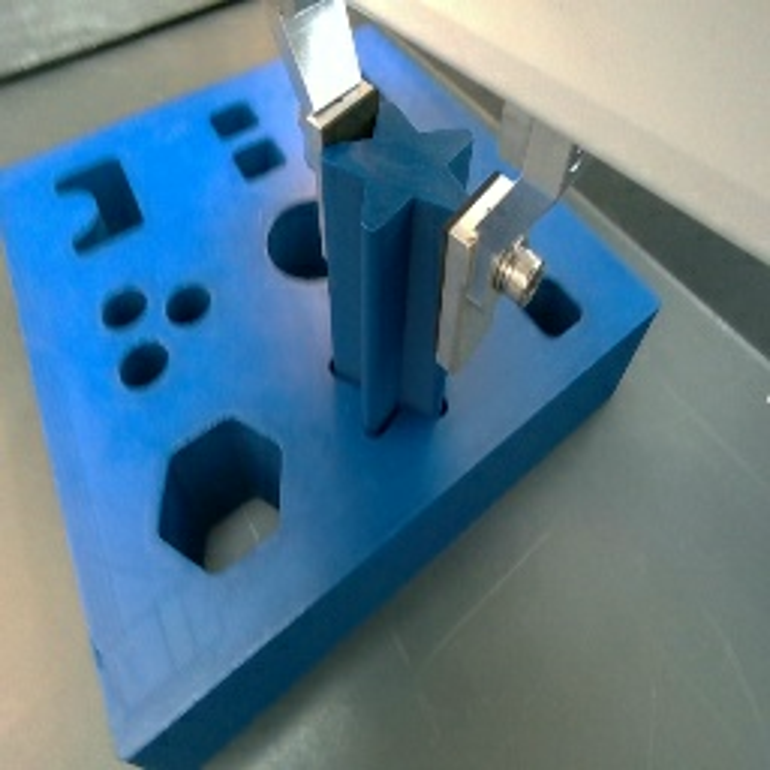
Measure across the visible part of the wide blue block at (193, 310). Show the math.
Actual size: about 23.6 cm
Endpoints: (52, 153), (422, 565)
Size in the image = sqrt((422 - 52)^2 + (565 - 153)^2) = 554 px
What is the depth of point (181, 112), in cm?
25.6
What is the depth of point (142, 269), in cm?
20.1
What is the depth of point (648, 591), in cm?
19.4
